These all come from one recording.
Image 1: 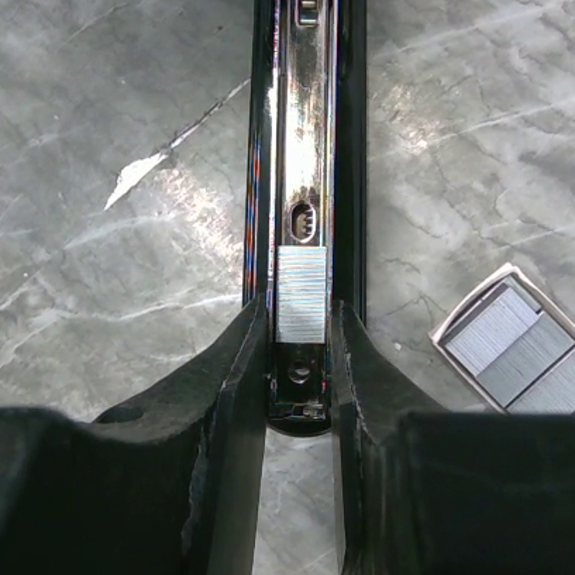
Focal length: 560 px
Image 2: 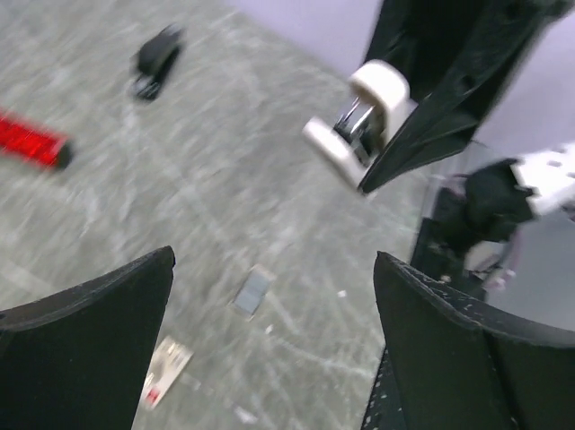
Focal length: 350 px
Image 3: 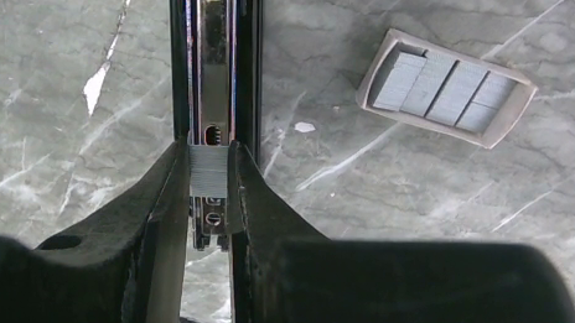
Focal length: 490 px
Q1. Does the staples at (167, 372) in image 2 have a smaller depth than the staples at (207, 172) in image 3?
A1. No.

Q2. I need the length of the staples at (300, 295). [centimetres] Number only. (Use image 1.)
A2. 2.4

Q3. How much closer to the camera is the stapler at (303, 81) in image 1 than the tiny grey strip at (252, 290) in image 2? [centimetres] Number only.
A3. 26.5

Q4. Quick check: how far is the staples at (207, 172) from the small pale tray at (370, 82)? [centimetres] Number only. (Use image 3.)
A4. 7.0

